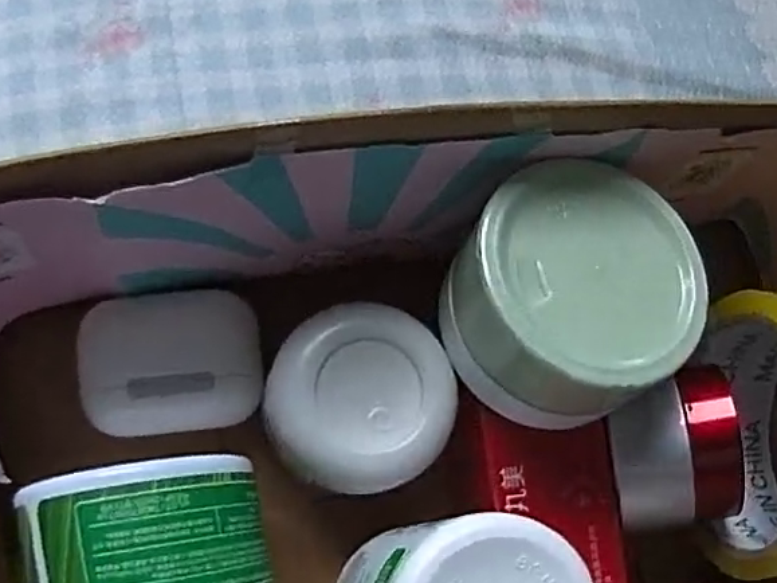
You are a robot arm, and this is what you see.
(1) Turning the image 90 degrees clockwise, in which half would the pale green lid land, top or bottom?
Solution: Bottom
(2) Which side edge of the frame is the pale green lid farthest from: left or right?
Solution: Left
